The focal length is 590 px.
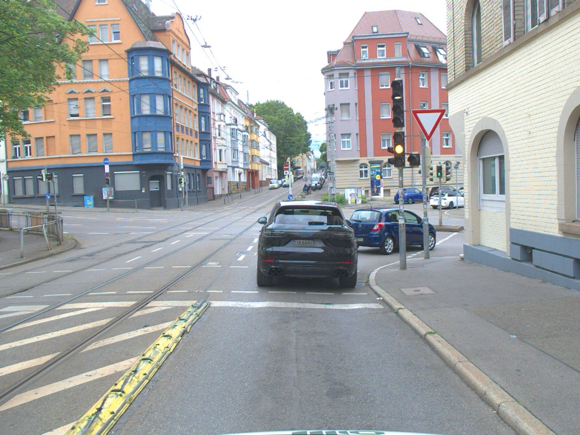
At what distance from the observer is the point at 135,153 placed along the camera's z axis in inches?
2197

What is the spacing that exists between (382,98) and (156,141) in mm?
26911

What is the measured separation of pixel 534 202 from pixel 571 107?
6.94 ft

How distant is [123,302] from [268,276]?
261cm

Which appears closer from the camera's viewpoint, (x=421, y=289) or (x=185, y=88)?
(x=421, y=289)

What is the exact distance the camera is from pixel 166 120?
55.8 meters

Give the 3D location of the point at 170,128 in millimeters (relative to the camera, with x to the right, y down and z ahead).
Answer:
(-11433, -8104, 56319)

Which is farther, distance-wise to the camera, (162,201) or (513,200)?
(162,201)

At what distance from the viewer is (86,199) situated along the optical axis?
56264mm

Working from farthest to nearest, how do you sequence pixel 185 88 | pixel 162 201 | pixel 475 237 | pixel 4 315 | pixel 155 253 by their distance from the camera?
pixel 185 88
pixel 162 201
pixel 155 253
pixel 475 237
pixel 4 315

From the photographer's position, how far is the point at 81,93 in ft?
185

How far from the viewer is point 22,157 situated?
194 feet

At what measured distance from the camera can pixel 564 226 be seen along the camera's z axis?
9.46 m

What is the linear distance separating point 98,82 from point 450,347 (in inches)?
2179

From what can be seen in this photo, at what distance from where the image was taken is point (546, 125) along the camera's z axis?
10.1 m

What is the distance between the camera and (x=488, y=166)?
46.4ft

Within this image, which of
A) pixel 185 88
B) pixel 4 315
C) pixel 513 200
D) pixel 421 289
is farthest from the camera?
pixel 185 88

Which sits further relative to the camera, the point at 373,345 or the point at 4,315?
the point at 4,315

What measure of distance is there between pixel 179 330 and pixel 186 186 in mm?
59338

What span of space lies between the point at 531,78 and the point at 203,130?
65.1 m

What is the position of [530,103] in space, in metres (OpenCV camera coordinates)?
(4.49, -2.04, 10.79)

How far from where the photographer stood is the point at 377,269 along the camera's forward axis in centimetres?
1488

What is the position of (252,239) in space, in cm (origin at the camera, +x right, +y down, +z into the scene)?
(-150, 82, 2364)
